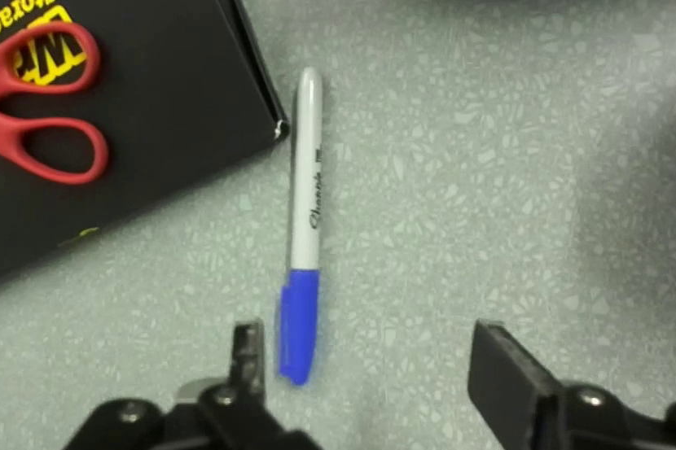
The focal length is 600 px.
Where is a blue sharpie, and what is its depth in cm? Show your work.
Position in the image: (306, 225)
Opposite edges: (295, 385), (310, 67)
Span in pixels = √((310 − 295)² + (385 − 67)²) = 318 px
Physical span ≈ 13.9 cm
Depth = focal length × physical span ÷ span in pixels = 600 × 13.9 ÷ 318 = 26.2 cm
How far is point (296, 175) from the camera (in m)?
0.263
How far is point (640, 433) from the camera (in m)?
0.115
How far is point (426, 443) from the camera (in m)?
0.255
